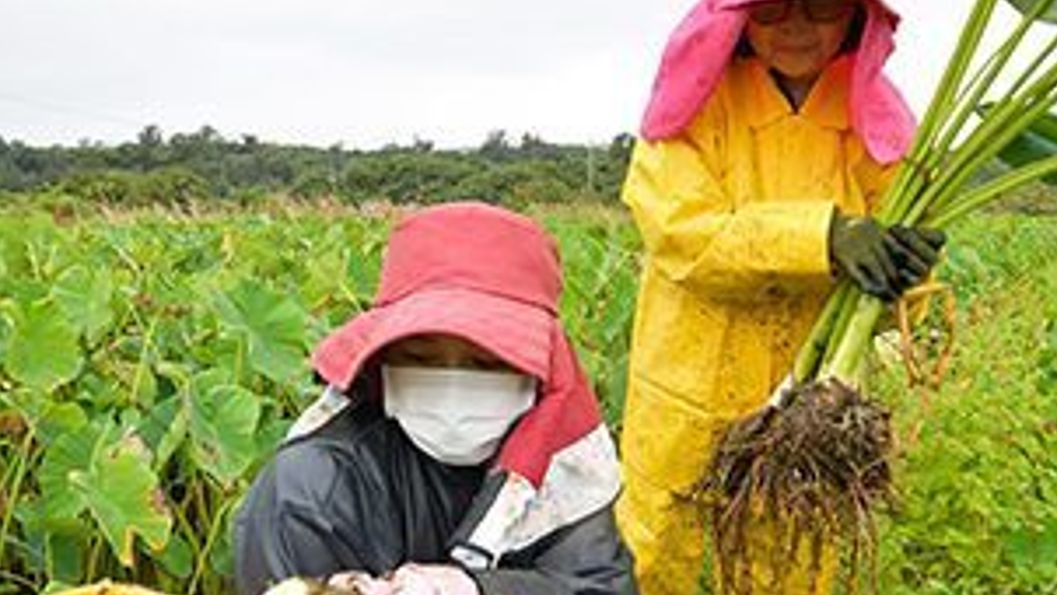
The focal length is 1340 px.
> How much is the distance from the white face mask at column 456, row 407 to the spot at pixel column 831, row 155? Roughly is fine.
About 0.8 m.
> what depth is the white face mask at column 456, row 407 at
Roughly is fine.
About 1.4 m.
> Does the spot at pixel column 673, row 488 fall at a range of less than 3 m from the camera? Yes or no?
Yes.
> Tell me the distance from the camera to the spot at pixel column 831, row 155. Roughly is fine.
About 1.9 m.
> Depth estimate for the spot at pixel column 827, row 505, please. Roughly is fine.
About 1.8 m.
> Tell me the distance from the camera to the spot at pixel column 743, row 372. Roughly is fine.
About 1.9 m.
